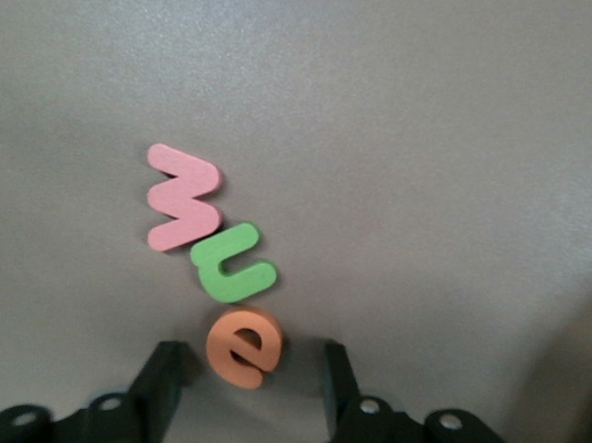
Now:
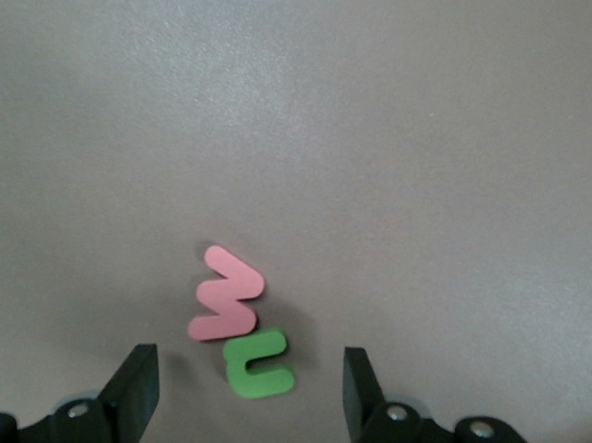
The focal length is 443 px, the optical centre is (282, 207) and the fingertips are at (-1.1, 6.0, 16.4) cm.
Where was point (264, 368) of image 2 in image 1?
[240, 267]
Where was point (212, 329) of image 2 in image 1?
[174, 236]
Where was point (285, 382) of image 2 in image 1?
[267, 276]
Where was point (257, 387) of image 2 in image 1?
[236, 289]
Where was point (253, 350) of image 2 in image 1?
[224, 248]
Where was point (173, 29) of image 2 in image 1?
out of view
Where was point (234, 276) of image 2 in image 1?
[184, 172]
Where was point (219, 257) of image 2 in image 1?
[163, 155]
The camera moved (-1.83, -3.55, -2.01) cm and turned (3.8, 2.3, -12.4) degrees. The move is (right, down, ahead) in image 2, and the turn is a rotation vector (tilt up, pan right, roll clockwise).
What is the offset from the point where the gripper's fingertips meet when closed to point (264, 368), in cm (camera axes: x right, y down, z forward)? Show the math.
In image 1: (240, 267)
Lens distortion: small
Without the rotation = (240, 267) rotated by (-3.8, -2.3, 12.4) degrees = (206, 285)
Parallax in y = 285 - 368 = -83 px
Pixels from centre = 285 - 207 = 78 px
Depth = (focal length * move down - pixels from centre * move ahead) / parallax = (443 * (-3.55) - 78 * (-2.01)) / (-83) = (-1572.65 - (-156.78)) / (-83) = -1415.87 / (-83) = 17.1 cm
Right of the camera = (x - centre x) * depth / focal length = (264 - 282) * 17.1 / 443 = -0.7 cm
Down from the camera = (y - centre y) * depth / focal length = (368 - 207) * 17.1 / 443 = 6.2 cm
From the fingertips = (right, down, depth) - fingertips = (-0.7, 6.2, 17.1) - (-1.1, 6.0, 16.4) = (0.4, 0.2, 0.7) cm
If I closed now, would that point be between the fingertips? maybe
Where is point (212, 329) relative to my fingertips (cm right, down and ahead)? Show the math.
In image 1: (174, 236)
Lens distortion: small
Without the rotation = (174, 236) rotated by (-3.8, -2.3, 12.4) degrees = (148, 240)
Parallax in y = 240 - 329 = -89 px
Pixels from centre = 240 - 207 = 33 px
Depth = (focal length * move down - pixels from centre * move ahead) / parallax = (443 * (-3.55) - 33 * (-2.01)) / (-89) = (-1572.65 - (-66.33)) / (-89) = -1506.32 / (-89) = 16.9 cm
Right of the camera = (x - centre x) * depth / focal length = (212 - 282) * 16.9 / 443 = -2.7 cm
Down from the camera = (y - centre y) * depth / focal length = (329 - 207) * 16.9 / 443 = 4.7 cm
From the fingertips = (right, down, depth) - fingertips = (-2.7, 4.7, 16.9) - (-1.1, 6.0, 16.4) = (-1.6, -1.3, 0.5) cm
If I closed now, would that point be between the fingertips? maybe
